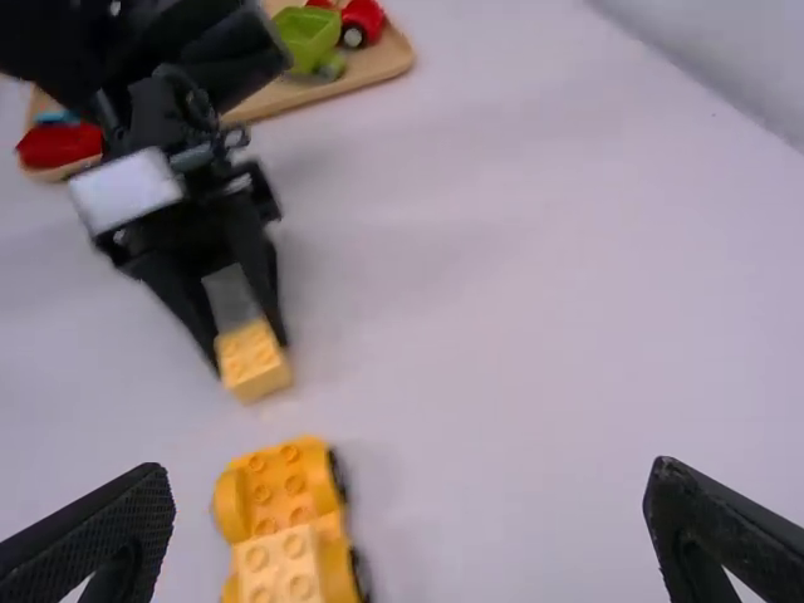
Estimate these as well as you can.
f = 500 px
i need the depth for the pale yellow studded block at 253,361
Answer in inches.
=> About 10.7 inches
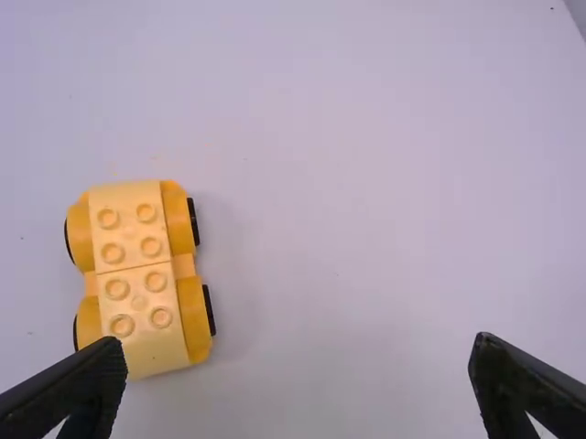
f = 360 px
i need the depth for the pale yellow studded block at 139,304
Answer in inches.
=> About 6.0 inches
